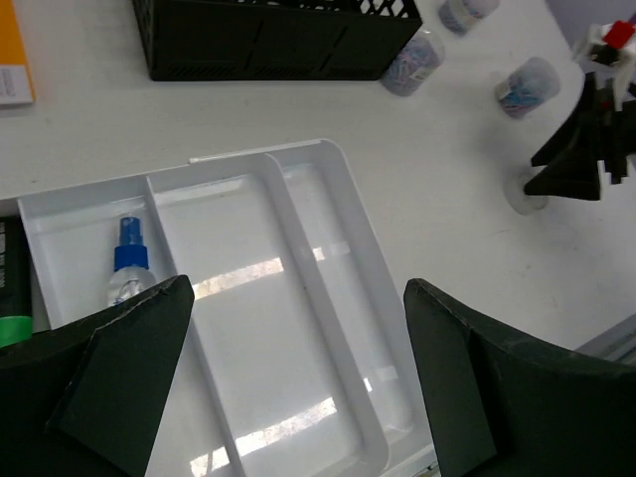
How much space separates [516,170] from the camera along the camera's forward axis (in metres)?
0.51

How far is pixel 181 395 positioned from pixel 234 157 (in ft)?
0.60

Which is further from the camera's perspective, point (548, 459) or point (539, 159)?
point (539, 159)

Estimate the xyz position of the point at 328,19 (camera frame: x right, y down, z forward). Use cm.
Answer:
(1.6, -19.3, 33.5)

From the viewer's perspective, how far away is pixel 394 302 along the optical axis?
0.33 meters

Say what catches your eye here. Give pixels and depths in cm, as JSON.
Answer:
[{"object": "spray bottle", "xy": [124, 276], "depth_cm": 26.8}]

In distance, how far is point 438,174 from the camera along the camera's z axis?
448 millimetres

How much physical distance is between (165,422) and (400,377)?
0.20 metres

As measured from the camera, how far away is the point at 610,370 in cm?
5.0

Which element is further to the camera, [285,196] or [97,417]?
[285,196]

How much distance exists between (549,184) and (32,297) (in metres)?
0.51

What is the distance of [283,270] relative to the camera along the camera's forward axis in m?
0.34

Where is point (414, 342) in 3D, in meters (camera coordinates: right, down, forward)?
(0.037, 0.036, 0.139)

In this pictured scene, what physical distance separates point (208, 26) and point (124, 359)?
0.951ft

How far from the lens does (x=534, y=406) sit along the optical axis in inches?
2.45

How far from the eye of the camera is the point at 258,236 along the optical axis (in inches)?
13.28

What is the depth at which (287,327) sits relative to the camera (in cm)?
32.3

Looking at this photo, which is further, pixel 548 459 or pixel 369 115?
pixel 369 115
